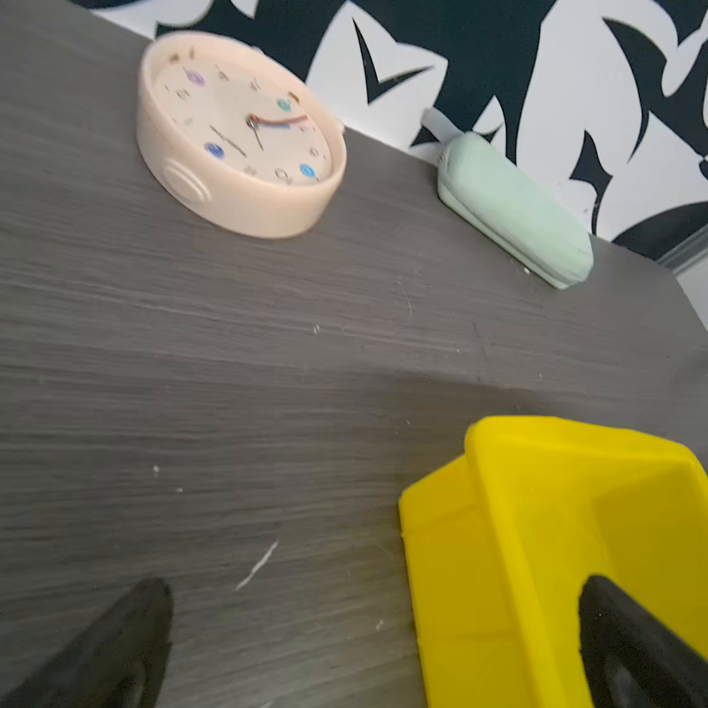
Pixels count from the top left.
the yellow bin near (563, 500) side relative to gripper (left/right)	Right
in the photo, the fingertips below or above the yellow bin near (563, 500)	Below
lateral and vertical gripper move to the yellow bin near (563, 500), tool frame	Right by 5.2in / down by 4.1in
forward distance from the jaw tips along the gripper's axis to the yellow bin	5.7in
